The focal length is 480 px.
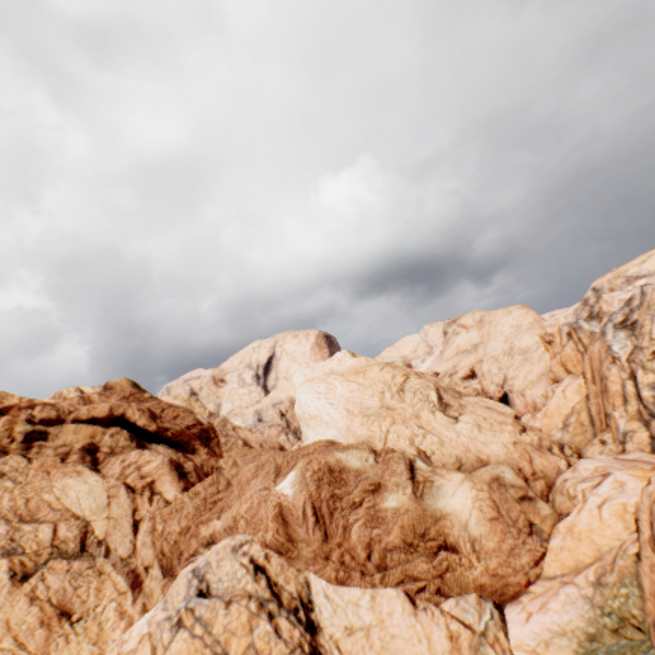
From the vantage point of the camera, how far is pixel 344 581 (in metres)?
27.8

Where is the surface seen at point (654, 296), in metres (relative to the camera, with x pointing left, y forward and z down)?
(-25.37, 37.32, -2.36)

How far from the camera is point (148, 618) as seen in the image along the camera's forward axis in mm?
25869

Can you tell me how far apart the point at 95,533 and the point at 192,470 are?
10062 millimetres

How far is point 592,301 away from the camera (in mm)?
56725

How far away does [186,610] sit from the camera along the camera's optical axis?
24987 millimetres

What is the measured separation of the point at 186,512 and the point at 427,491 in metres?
16.8

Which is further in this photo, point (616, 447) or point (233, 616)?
point (616, 447)

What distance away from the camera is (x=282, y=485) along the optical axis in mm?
29754

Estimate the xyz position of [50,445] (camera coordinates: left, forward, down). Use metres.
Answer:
(22.17, 39.11, 9.52)

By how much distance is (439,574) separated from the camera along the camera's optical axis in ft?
91.7

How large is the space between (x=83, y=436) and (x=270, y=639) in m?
24.6

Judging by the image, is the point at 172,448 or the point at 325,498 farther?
the point at 172,448

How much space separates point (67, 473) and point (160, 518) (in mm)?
7405

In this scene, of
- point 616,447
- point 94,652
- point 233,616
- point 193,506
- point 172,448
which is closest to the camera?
point 233,616

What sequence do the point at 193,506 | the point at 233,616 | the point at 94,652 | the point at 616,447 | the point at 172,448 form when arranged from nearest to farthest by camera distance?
the point at 233,616 < the point at 94,652 < the point at 193,506 < the point at 616,447 < the point at 172,448

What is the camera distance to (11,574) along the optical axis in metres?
28.5

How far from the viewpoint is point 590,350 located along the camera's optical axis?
159ft

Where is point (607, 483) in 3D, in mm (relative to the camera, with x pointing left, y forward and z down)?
(-16788, 29207, 9384)

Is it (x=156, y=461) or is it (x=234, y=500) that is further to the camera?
(x=156, y=461)

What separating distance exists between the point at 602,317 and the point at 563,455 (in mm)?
18133

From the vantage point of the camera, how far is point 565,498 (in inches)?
1270

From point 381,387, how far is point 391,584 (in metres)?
15.5
